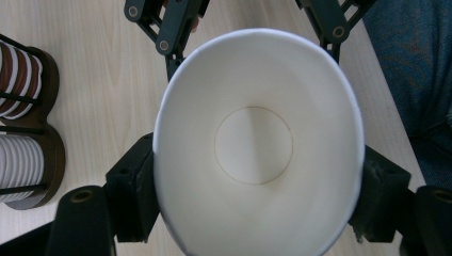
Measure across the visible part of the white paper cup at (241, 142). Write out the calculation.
Real size ≈ 6.9 cm
Opposite edges: (154, 142), (362, 142)
Size in the image = 362 - 154 = 208 px
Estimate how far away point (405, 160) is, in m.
0.172
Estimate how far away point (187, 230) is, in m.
0.081
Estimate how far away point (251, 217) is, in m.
0.104
